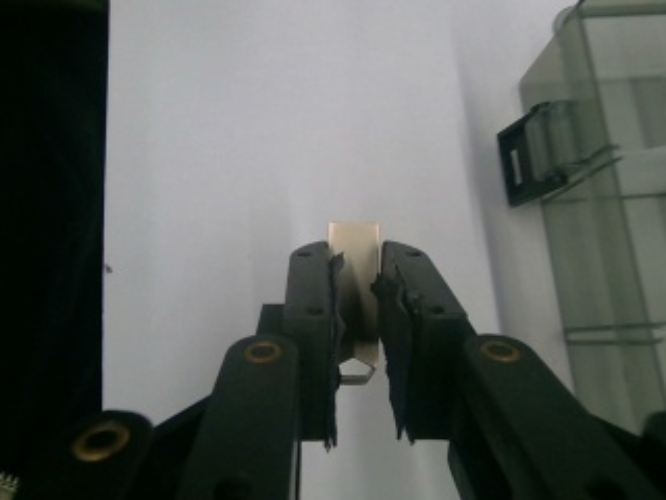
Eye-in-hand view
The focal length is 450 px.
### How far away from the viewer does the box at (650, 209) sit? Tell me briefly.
Looks like 0.165 m.

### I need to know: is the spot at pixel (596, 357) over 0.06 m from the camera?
Yes.

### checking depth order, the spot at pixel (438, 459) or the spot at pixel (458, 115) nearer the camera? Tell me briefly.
That's the spot at pixel (438, 459).

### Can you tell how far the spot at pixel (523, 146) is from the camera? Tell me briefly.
0.152 m from the camera.

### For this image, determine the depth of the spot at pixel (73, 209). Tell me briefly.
The camera is 0.192 m from the spot at pixel (73, 209).

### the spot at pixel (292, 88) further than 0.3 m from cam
No.

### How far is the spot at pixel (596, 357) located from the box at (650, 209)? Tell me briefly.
Estimated: 0.064 m.

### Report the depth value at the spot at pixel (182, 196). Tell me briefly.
About 0.158 m from the camera.

